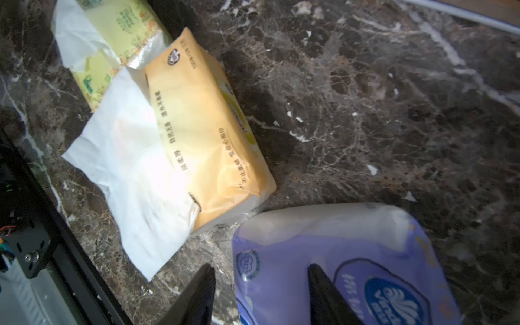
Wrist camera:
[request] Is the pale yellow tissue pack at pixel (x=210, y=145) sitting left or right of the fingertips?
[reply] left
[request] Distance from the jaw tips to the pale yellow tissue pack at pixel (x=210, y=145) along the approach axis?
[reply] 4.0 cm
